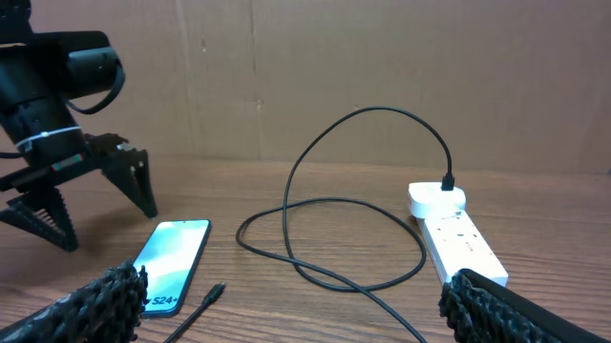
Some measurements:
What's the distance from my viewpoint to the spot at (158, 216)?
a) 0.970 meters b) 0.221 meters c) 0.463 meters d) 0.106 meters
c) 0.463 meters
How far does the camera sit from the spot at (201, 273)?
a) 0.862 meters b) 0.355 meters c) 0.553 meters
b) 0.355 meters
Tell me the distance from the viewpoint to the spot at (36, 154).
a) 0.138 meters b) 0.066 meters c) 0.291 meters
c) 0.291 meters
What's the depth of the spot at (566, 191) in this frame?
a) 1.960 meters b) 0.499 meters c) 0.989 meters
b) 0.499 meters
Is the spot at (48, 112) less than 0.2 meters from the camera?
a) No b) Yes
a) No
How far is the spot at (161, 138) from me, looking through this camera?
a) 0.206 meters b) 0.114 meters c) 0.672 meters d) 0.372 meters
c) 0.672 meters
